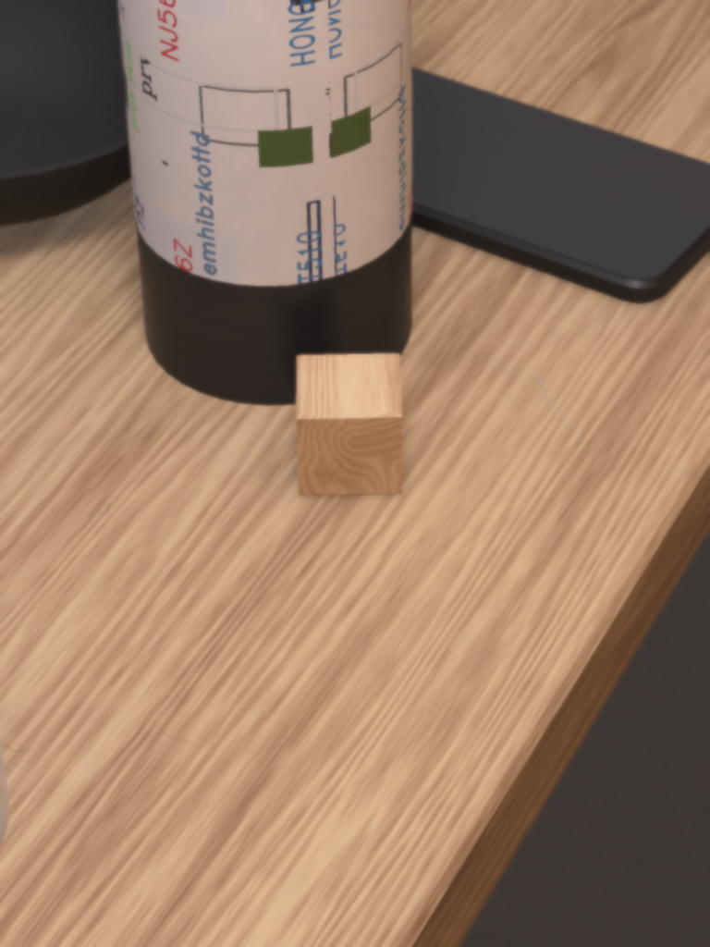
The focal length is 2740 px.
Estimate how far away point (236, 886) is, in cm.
61.2
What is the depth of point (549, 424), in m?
0.74
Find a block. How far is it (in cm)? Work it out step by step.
Location: (348, 424)
Edge pixels: (347, 354), (350, 494)
Size in pixels = sqrt((350 - 347)^2 + (494 - 354)^2) = 140 px
Real size: about 3.7 cm
Depth = focal length * real size / size in pixels = 2740 * 3.7 / 140 = 72.4 cm
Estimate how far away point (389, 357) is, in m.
0.72
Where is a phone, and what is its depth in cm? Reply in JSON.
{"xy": [555, 191], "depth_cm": 81.4}
